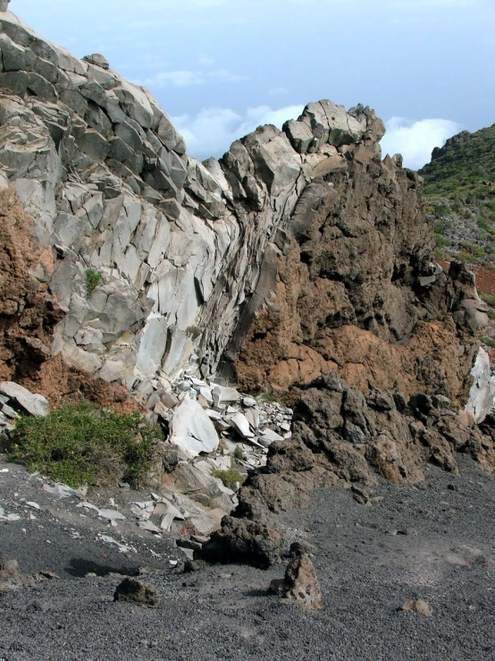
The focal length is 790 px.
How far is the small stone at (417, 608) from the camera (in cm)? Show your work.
Edge pixels: (400, 605), (432, 613)
Physical size ~ 33.2 cm
Size in pixels = sqrt((432 - 400)**2 + (613 - 605)**2) = 33 px
Distance = focal length * physical size / size in pixels = 790 * 33.2 / 33 = 794.8 cm
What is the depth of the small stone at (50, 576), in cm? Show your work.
Edge pixels: (39, 575), (59, 576)
Physical size ~ 22.6 cm
Size in pixels = sqrt((59 - 39)**2 + (576 - 575)**2) = 20 px
Distance = focal length * physical size / size in pixels = 790 * 22.6 / 20 = 892.7 cm
